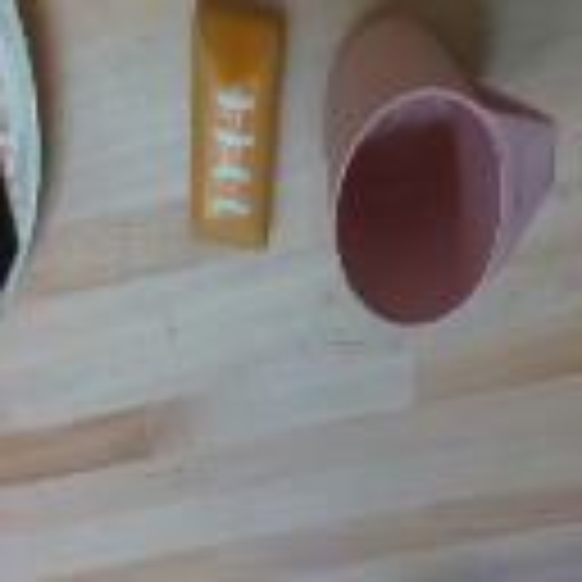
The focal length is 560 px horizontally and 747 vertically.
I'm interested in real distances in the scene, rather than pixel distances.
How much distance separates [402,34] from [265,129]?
0.078 m

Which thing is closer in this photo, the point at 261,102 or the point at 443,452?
the point at 261,102

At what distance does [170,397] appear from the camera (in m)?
0.378

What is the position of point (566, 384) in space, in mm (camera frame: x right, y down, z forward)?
(186, 48, 385)

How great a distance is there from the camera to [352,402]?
38.6 centimetres

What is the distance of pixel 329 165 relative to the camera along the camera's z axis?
26.2 cm

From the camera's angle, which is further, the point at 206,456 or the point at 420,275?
the point at 206,456

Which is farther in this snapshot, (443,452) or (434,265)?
(443,452)

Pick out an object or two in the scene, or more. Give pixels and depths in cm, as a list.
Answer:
- pink cup (420, 193): 32.3 cm
- orange-yellow rectangular block (234, 120): 29.2 cm

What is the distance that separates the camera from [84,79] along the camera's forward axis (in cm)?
30.8

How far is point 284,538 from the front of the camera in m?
0.428

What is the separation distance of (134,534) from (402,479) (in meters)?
0.200

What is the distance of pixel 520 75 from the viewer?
31.8 cm

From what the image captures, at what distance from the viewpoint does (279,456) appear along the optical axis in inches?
15.77

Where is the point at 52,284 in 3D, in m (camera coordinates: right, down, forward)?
(-0.146, -0.002, 0.345)

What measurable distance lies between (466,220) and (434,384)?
0.132 m

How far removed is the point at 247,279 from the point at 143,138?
0.290 feet

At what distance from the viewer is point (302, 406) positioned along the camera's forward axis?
15.23 inches
